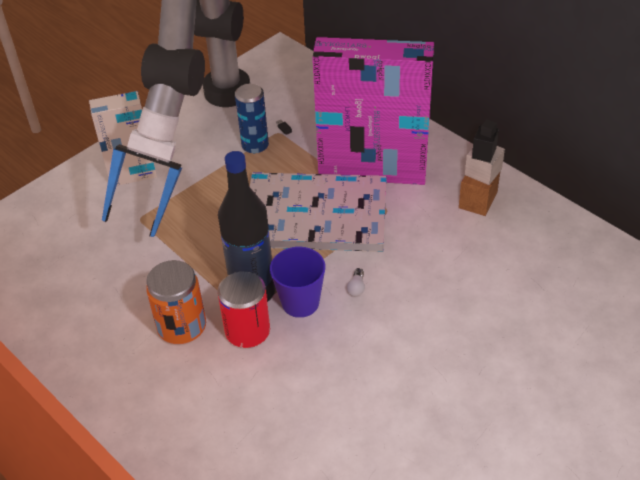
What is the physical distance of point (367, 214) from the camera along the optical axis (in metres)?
1.713

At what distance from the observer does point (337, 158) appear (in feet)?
5.784

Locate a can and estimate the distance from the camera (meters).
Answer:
[244,309], 1.473 meters

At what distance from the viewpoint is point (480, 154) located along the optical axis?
1.649 meters

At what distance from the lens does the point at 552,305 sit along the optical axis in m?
1.587

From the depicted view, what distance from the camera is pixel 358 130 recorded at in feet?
5.602

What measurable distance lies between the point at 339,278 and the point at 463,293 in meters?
0.209

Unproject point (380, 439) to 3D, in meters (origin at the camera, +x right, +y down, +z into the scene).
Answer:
(0.089, 0.294, 1.429)

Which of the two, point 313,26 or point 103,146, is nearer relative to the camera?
point 103,146

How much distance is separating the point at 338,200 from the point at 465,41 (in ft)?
1.326

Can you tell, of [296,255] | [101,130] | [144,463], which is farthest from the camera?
[101,130]

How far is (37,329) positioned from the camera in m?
1.592

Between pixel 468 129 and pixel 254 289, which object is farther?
pixel 468 129

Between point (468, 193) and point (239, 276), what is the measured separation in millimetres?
456

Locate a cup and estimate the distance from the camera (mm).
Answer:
[298,274], 1606 mm

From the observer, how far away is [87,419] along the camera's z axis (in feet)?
4.826

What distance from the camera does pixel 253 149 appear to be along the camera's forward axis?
1.848 m

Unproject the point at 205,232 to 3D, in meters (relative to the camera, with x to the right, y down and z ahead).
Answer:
(-0.204, -0.013, 1.725)

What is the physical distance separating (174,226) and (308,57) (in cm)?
54.2
